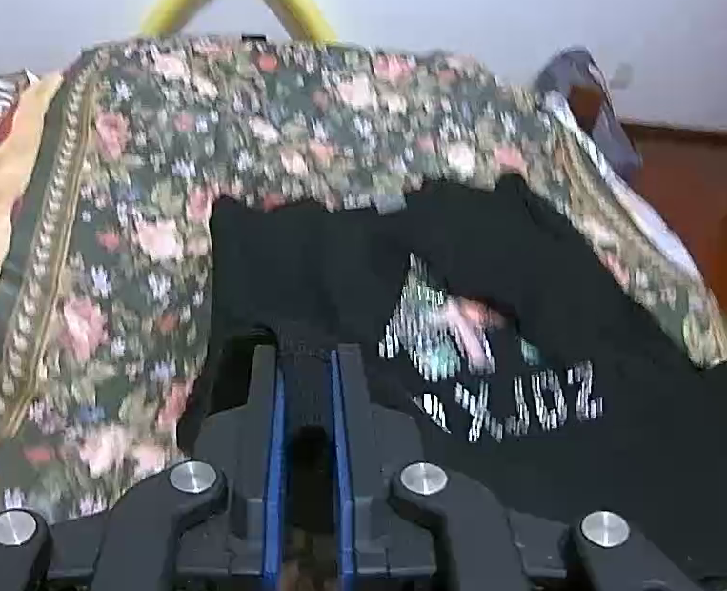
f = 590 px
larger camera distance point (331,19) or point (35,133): Point (331,19).
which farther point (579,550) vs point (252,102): Point (252,102).
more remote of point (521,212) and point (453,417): Point (521,212).
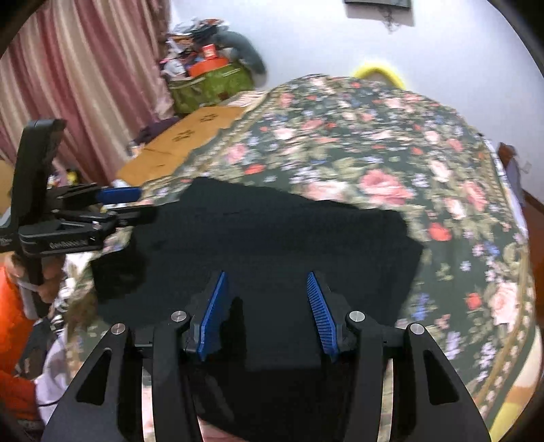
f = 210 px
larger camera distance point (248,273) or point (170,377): Point (248,273).
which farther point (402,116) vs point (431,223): Point (402,116).
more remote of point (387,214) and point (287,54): Point (287,54).
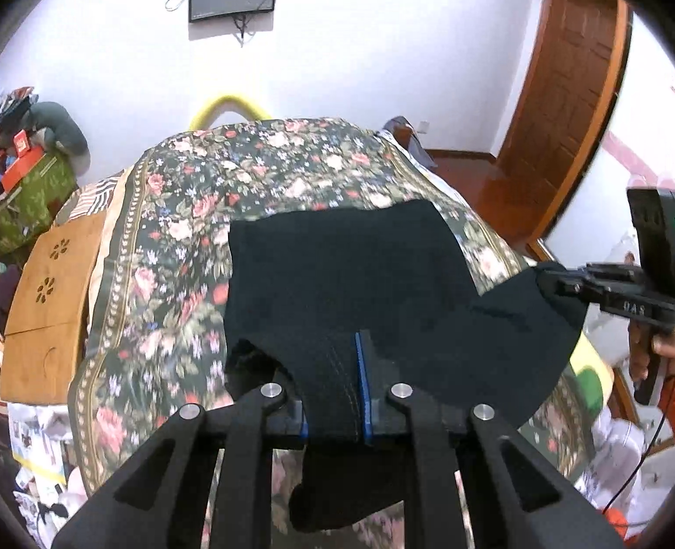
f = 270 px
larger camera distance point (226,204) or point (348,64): Point (348,64).
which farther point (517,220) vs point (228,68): Point (517,220).
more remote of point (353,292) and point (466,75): Point (466,75).
